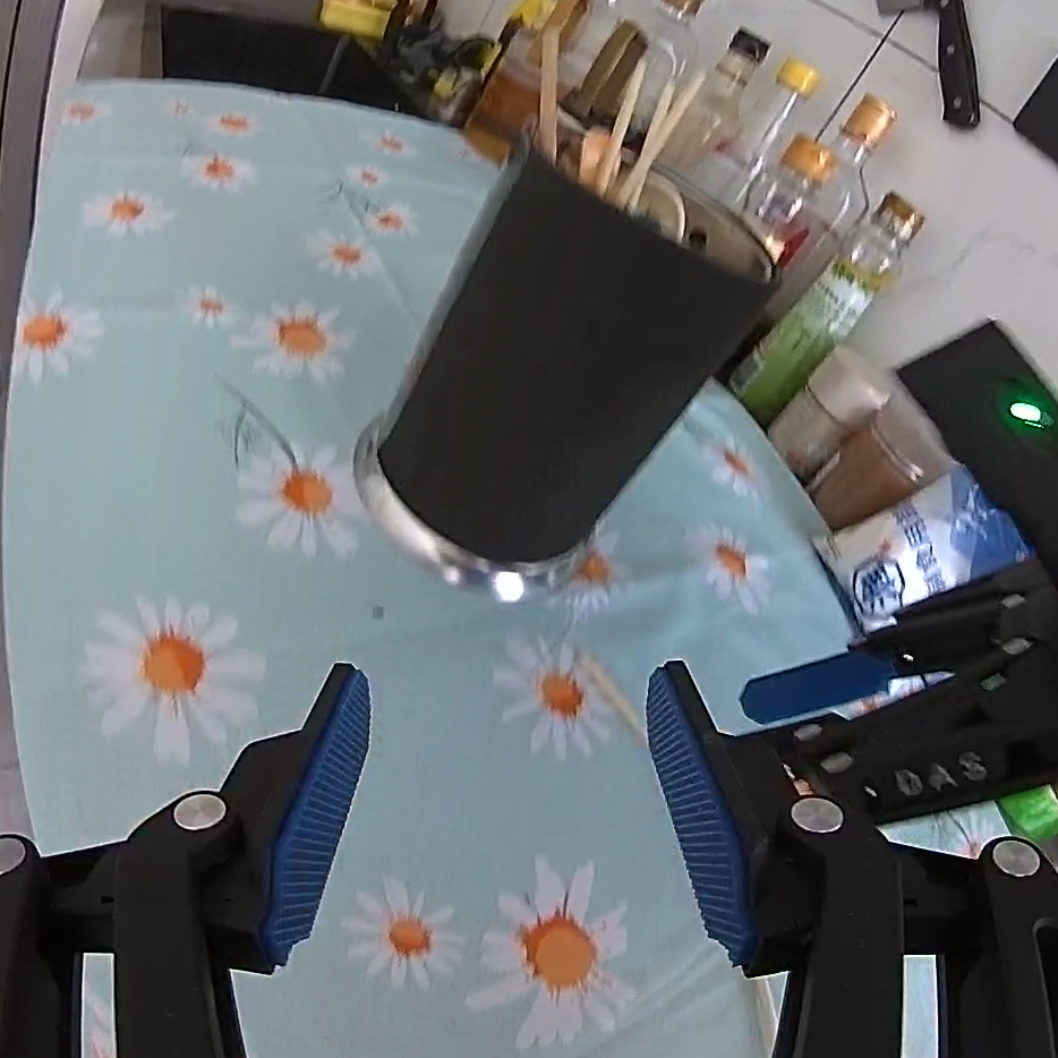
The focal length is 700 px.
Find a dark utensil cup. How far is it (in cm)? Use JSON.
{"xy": [576, 329], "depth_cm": 21.5}
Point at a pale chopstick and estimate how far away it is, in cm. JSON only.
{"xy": [613, 170], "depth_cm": 25.2}
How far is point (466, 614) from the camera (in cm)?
28.0
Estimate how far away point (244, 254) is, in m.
0.38
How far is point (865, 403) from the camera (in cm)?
42.5
